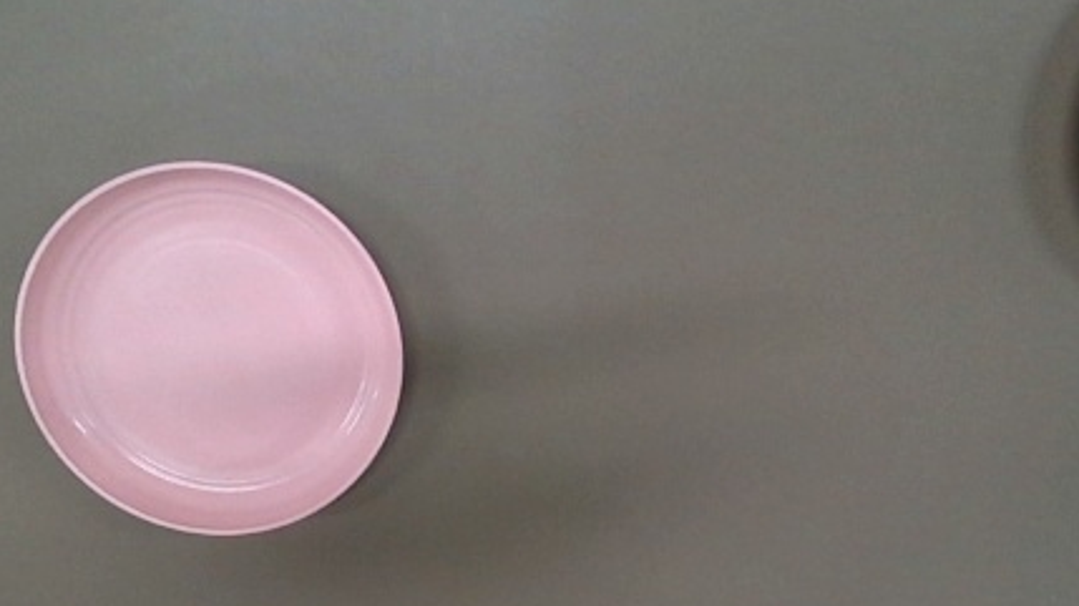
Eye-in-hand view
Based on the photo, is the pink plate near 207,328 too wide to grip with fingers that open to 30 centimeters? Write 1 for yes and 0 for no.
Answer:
0
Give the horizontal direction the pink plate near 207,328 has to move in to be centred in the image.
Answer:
Right.
